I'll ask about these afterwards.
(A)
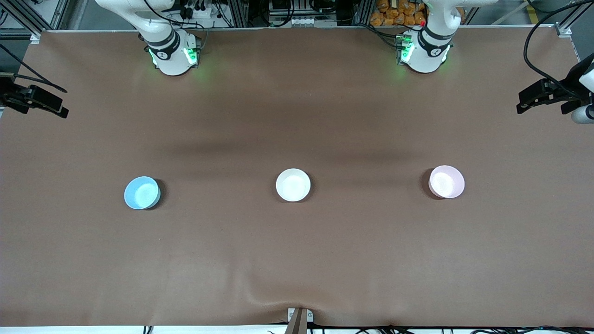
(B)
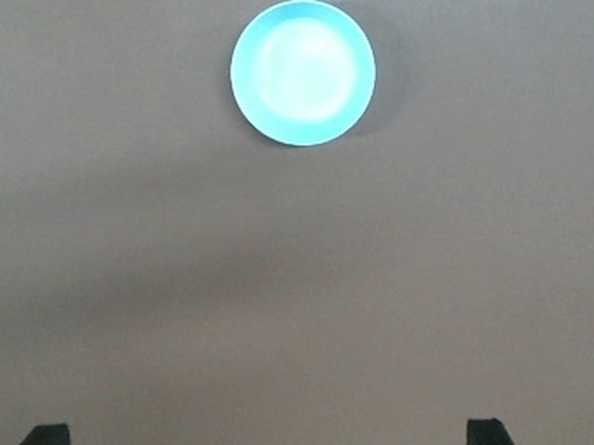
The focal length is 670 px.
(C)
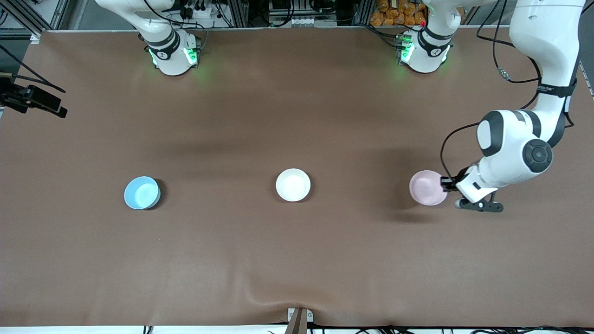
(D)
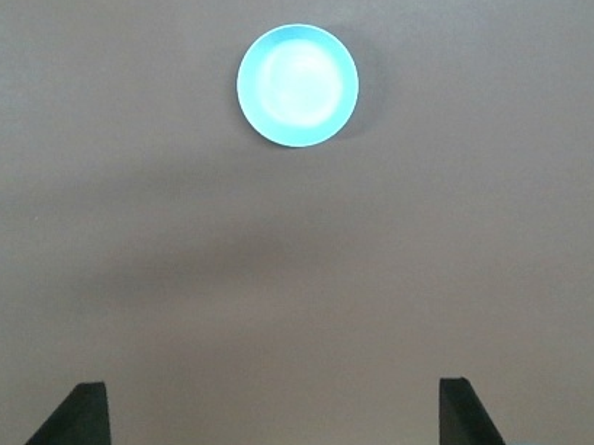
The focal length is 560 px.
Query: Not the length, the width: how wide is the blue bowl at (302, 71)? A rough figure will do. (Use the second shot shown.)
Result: 12 cm
